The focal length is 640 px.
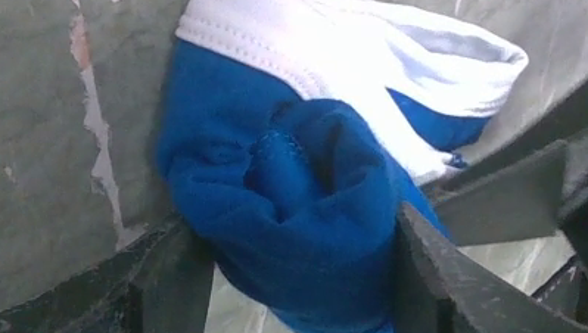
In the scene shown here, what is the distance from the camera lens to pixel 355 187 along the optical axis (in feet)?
0.408

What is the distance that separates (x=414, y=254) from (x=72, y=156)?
0.231ft

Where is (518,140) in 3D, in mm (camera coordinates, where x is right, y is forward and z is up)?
(59, 165, 7)

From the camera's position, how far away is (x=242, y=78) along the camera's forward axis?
0.138m

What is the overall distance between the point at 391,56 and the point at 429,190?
3.7 cm

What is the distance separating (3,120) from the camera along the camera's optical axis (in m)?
0.118

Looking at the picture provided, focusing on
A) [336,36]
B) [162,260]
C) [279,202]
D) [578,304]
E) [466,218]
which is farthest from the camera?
[578,304]

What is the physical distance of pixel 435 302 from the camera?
0.299 feet

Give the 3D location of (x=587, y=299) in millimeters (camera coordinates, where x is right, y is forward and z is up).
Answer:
(178, 380, -81)

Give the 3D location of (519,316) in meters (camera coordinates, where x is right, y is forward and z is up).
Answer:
(0.029, 0.080, -0.019)

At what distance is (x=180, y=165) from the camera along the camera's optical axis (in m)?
0.136

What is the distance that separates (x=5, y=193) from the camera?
0.124 metres

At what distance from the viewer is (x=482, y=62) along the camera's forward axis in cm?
17.5

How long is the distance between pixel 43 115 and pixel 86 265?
0.118 feet

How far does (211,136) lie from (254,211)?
2.0 cm

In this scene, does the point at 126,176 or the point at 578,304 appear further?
the point at 578,304

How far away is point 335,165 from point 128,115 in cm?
4.5

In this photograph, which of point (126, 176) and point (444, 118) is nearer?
point (126, 176)

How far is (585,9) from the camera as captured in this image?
269 mm

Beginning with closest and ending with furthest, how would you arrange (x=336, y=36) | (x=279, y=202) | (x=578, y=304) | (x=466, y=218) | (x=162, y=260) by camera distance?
(x=162, y=260) → (x=279, y=202) → (x=336, y=36) → (x=466, y=218) → (x=578, y=304)

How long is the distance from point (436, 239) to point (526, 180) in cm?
6.5

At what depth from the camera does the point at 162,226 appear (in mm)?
124

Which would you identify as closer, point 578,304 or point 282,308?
point 282,308
